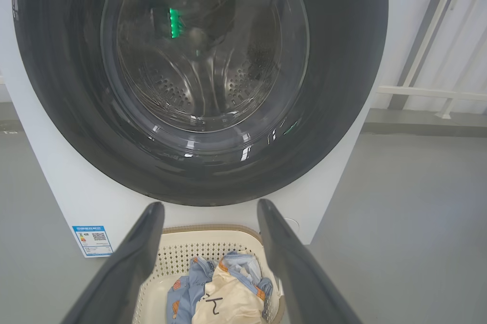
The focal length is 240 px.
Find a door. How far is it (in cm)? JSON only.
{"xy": [55, 118], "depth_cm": 33.2}
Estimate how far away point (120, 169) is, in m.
0.393
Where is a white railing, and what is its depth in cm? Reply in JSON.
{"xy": [437, 93], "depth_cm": 122.2}
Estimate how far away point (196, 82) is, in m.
0.397
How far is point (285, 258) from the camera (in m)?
0.078
